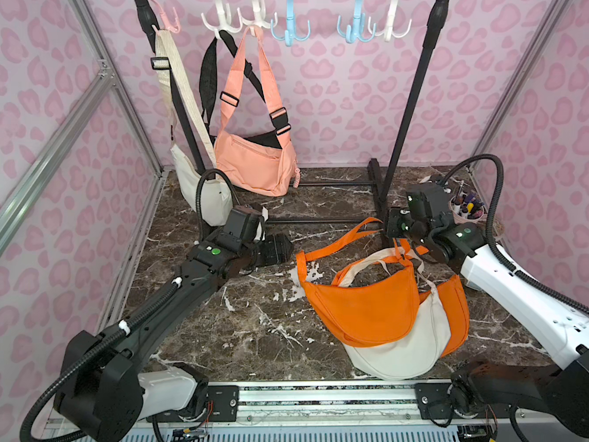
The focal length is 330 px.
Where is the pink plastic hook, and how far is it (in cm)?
(176, 28), 65.8 cm
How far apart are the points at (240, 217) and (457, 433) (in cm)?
66.2
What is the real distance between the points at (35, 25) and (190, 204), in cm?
55.8
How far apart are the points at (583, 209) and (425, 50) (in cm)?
55.7
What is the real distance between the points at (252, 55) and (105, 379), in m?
0.856
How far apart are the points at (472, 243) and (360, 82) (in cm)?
64.4
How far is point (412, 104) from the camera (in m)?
0.805
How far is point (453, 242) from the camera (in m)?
0.548
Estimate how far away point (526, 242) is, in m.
1.006
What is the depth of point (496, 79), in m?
1.009
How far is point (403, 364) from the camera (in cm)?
78.3
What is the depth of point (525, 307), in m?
0.461
